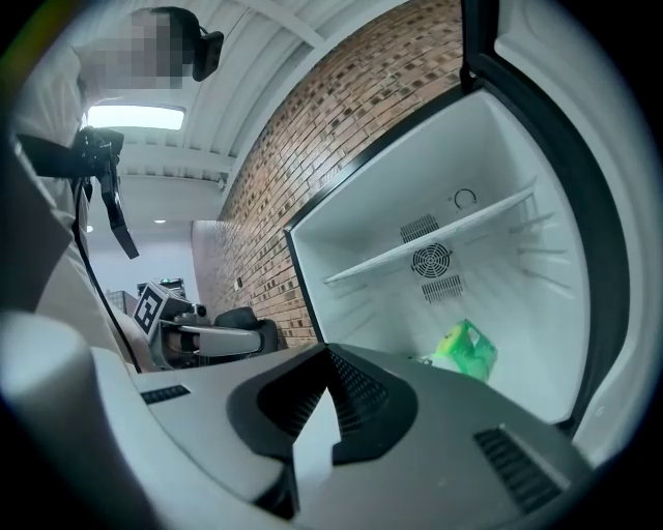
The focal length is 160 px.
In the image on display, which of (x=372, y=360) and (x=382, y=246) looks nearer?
(x=372, y=360)

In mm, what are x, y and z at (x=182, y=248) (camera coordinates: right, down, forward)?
(-5144, -570, 4435)

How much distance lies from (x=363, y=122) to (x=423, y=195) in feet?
1.619

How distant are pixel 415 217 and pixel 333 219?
19.1 centimetres

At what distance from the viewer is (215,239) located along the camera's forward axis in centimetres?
198.6

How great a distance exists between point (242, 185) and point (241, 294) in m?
1.053

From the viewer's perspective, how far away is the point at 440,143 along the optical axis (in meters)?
0.143

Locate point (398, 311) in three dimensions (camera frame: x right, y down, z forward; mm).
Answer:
(180, 116, 364)

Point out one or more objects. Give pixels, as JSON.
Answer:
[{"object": "packet", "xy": [465, 351]}]

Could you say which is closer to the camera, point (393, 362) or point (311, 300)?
point (393, 362)

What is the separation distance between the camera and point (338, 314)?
31.1 cm

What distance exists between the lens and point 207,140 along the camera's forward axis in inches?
44.45

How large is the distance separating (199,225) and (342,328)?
13.376 ft

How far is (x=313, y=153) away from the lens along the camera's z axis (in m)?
0.676

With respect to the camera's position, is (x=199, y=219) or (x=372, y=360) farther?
(x=199, y=219)

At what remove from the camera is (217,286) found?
7.413 feet

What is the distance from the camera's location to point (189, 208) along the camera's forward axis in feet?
4.905

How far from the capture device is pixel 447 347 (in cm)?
21.2
